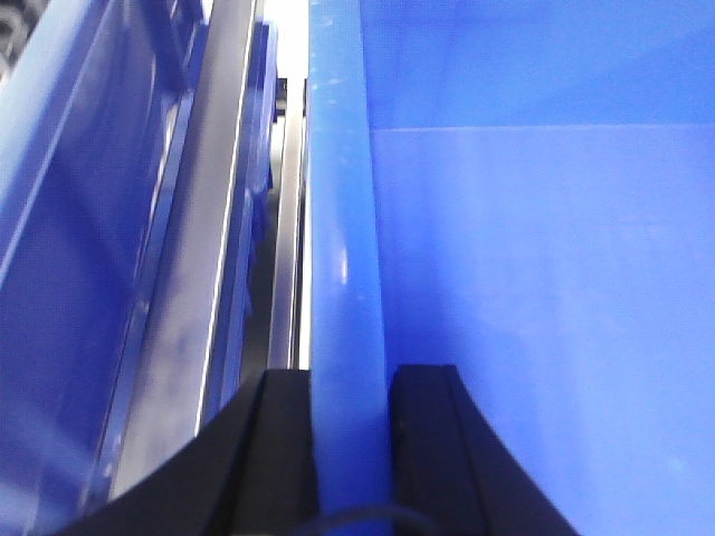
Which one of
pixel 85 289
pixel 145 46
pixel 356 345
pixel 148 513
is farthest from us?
pixel 145 46

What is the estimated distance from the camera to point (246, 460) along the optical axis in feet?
0.272

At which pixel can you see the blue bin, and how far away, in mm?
(537,292), 292 mm

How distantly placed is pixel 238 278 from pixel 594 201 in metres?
0.215

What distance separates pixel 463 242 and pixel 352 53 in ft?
0.572

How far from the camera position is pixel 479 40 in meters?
0.270

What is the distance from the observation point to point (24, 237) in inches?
7.08

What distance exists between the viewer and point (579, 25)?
26.4cm

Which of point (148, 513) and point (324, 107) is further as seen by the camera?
point (324, 107)

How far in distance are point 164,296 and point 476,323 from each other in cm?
17.2

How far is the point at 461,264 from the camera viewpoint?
0.297 meters

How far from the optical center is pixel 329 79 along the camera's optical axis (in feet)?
0.469

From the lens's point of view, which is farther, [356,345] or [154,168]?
[154,168]

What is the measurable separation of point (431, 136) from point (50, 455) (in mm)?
253

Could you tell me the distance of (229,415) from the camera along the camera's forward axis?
0.298ft

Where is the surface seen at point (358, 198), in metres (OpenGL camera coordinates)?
(0.003, 0.010, -0.120)

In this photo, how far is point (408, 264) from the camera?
11.63 inches

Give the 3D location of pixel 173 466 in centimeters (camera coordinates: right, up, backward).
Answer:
(-2.4, -3.1, -7.7)
